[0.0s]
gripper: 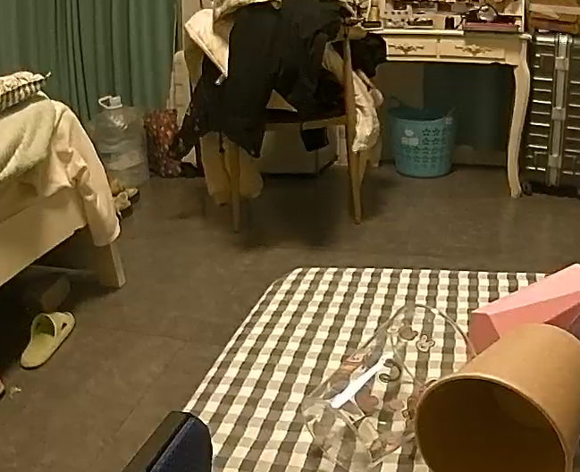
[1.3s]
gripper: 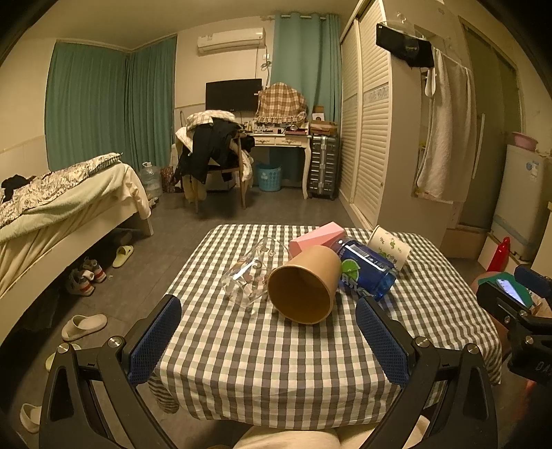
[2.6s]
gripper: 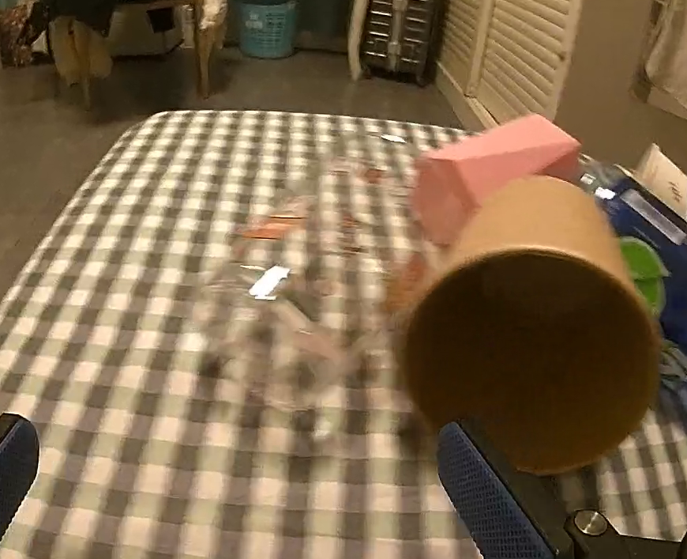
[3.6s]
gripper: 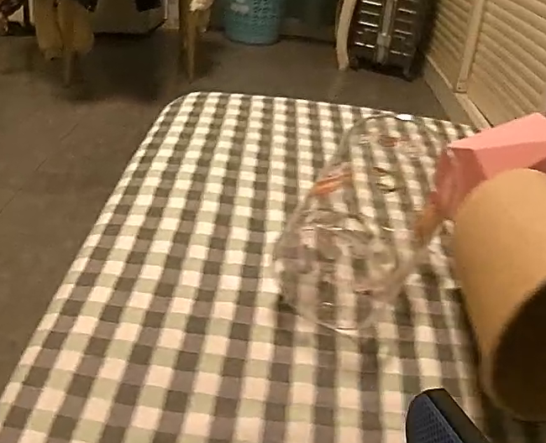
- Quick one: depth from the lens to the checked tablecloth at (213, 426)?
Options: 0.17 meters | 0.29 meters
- 0.17 meters
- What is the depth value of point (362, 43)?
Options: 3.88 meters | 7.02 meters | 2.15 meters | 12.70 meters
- 2.15 meters
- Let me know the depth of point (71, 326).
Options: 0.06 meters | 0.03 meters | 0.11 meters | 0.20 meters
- 0.20 meters
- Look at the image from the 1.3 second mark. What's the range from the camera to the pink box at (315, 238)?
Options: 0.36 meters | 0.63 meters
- 0.36 meters
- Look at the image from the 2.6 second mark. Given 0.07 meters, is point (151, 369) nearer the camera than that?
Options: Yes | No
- No
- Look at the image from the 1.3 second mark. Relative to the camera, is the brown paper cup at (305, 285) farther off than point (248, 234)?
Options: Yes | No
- No
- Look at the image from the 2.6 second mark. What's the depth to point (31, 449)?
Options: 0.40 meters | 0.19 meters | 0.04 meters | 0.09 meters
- 0.09 meters
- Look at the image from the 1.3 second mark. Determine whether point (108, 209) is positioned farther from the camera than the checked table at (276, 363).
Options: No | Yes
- Yes
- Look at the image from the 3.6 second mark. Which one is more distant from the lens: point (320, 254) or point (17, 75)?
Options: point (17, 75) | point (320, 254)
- point (17, 75)
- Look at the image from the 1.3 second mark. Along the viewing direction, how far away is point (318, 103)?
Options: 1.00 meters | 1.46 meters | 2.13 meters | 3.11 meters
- 2.13 meters
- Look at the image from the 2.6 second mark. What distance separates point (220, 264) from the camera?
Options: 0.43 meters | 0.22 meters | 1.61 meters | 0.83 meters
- 0.22 meters
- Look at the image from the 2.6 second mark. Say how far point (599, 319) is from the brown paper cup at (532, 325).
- 0.03 meters.
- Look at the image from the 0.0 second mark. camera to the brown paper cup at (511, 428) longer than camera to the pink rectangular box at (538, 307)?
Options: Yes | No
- No
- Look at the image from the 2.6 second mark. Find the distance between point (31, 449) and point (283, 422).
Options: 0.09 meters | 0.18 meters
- 0.09 meters
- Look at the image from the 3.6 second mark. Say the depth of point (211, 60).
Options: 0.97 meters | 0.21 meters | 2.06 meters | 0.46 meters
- 2.06 meters
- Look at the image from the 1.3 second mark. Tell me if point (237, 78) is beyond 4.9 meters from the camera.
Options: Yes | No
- No
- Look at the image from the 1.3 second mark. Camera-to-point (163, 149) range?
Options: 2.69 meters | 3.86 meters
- 2.69 meters
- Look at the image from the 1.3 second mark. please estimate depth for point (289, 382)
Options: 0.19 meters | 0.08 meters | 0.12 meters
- 0.19 meters
